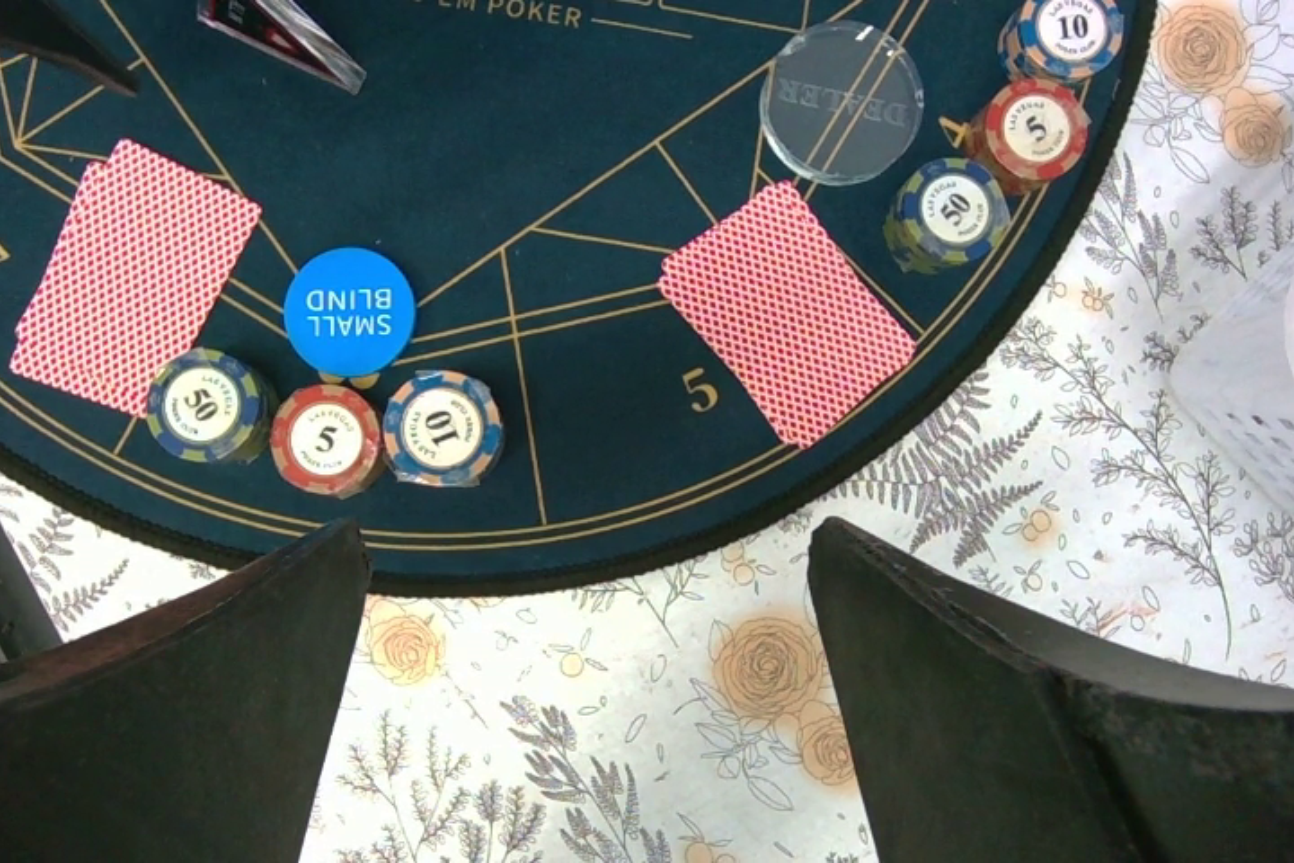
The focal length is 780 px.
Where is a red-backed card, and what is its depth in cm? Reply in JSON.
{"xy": [764, 288], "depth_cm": 30.6}
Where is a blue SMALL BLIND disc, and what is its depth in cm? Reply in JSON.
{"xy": [351, 310], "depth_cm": 29.7}
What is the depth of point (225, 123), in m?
0.305
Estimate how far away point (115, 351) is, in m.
0.299
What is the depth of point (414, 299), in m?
0.299
